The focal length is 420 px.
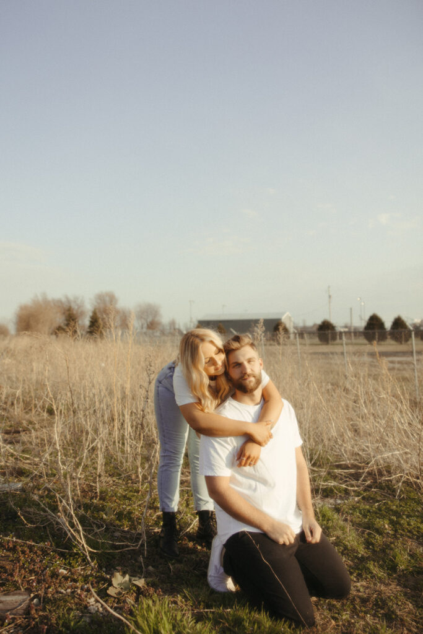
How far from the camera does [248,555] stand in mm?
2152

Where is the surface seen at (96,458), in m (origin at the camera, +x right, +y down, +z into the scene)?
(-1.16, 1.43, 4.27)

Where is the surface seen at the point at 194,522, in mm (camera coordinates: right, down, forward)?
(-125, 1475, 3039)

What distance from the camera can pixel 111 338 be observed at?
5.73 metres

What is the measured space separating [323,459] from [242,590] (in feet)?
7.99

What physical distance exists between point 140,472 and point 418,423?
107 inches

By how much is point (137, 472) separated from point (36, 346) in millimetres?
3747

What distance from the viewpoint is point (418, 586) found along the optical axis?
2.48m

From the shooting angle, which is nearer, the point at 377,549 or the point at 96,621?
the point at 96,621

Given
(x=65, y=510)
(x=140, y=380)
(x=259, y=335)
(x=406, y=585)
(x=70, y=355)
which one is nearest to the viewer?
(x=406, y=585)

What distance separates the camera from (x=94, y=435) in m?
4.33

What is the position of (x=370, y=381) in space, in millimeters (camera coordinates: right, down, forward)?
(2125, 859, 5668)

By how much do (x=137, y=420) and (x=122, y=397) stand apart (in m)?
0.95

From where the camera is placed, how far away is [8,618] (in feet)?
6.73

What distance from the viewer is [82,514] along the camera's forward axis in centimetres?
317

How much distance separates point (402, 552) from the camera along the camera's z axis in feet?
9.29

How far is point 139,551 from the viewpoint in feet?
9.07

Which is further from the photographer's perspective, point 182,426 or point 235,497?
point 182,426

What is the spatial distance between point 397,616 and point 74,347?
606cm

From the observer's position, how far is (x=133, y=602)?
2.16 m

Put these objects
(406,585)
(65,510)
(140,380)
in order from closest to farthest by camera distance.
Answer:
(406,585), (65,510), (140,380)

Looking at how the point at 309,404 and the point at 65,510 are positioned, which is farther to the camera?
the point at 309,404

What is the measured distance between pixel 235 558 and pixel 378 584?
96 cm
